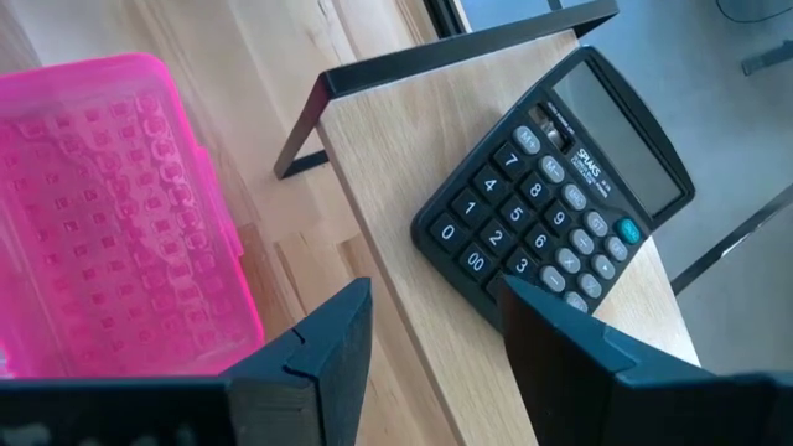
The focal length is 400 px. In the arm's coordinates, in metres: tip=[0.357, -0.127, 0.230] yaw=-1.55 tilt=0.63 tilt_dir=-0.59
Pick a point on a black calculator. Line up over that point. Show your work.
Black calculator: pixel (543, 212)
Spot straight below the gripper: (304, 285)
Error right in the picture ≈ 0.100 m
Error up in the picture ≈ 0.041 m
Picture right, in the arm's axes = (cos(yaw), sin(yaw)) = (cos(-1.55), sin(-1.55)) = (0.021, -1.000)
Picture up, in the arm's axes = (-sin(yaw), cos(yaw)) = (1.000, 0.021)
Move = error right × picture right + error up × picture up = 0.100 × (0.021, -1.000) + 0.041 × (1.000, 0.021) = (0.043, -0.099) m
Goal = tip + move = (0.357, -0.127) + (0.043, -0.099) = (0.400, -0.226) m
Length of the move = √(0.043² + (-0.099)²) = 0.108 m
Lined up already (within 0.02 m)? 0.108 ≥ 0.02, so no
